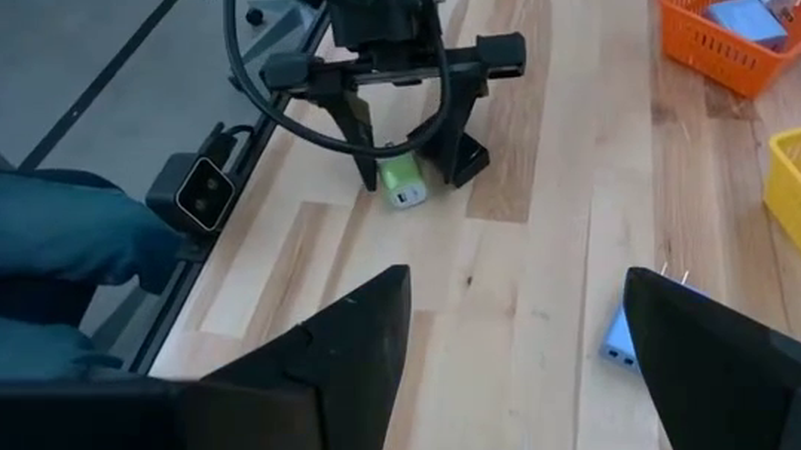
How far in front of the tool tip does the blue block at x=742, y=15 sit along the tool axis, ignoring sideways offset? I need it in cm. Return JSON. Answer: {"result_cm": 33.6}
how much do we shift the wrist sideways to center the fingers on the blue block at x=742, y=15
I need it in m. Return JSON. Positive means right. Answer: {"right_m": 0.215}
